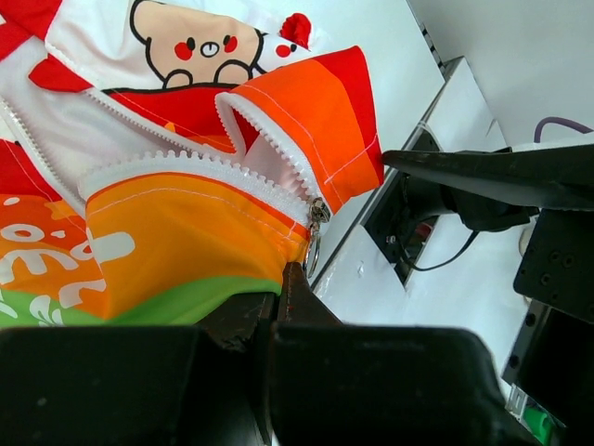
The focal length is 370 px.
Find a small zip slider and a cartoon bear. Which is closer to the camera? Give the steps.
Small zip slider: pixel (318, 209), depth ≈ 15.0 cm
Cartoon bear: pixel (195, 46), depth ≈ 25.9 cm
Depths: 15.0 < 25.9
Closer: small zip slider
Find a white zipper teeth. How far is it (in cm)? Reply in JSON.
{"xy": [15, 123], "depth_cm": 23.4}
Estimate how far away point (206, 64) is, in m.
0.263
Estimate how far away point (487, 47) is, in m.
0.589
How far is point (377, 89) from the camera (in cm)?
48.0
